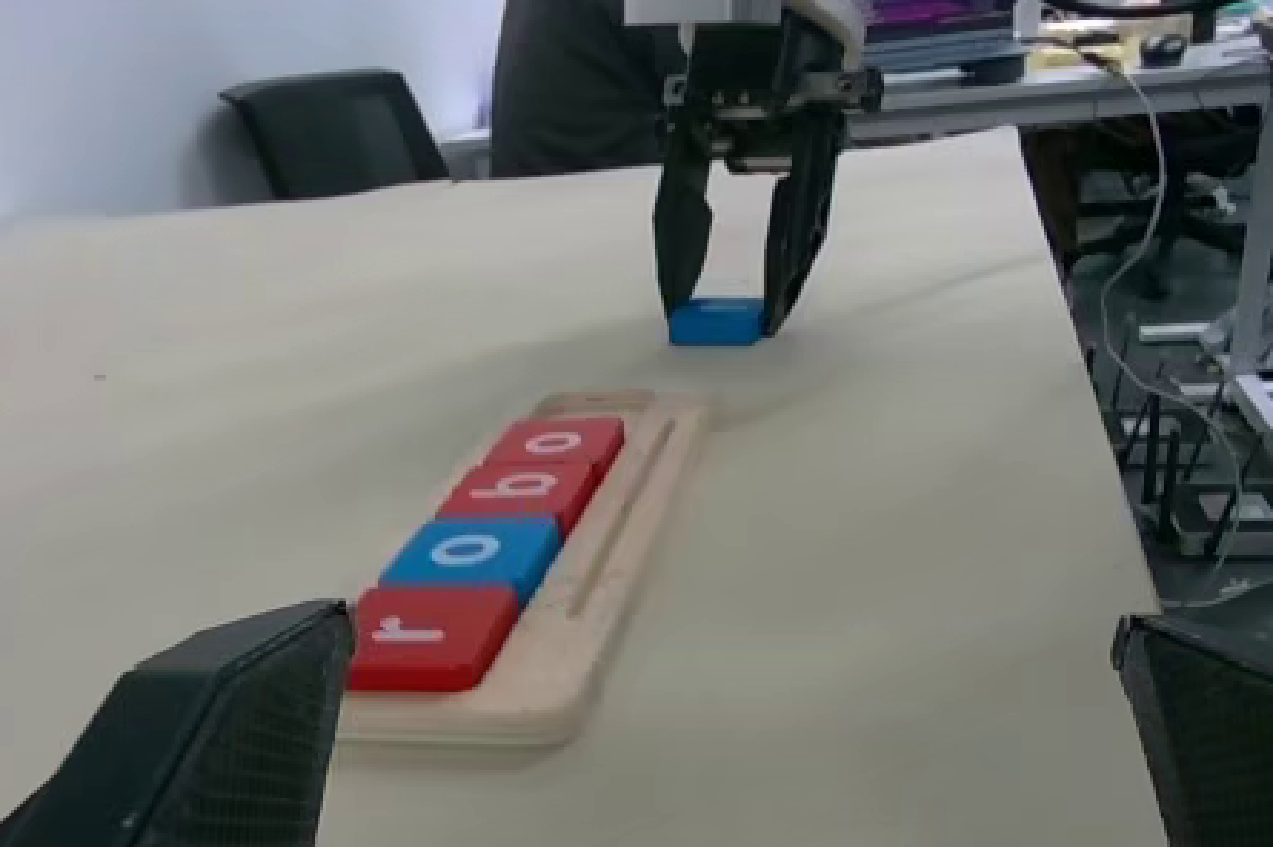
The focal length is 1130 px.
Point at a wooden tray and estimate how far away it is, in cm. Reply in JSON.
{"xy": [536, 691], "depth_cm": 18.7}
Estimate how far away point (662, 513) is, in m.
0.245
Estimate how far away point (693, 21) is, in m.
0.335
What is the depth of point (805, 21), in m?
0.339
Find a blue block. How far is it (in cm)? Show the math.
Pixel: (708, 319)
Opposite edges: (670, 321), (762, 321)
Span in pixels = 762 - 670 = 92 px
Actual span: about 3.0 cm
Depth = focal length * actual span / span in pixels = 1130 * 3.0 / 92 = 36.8 cm
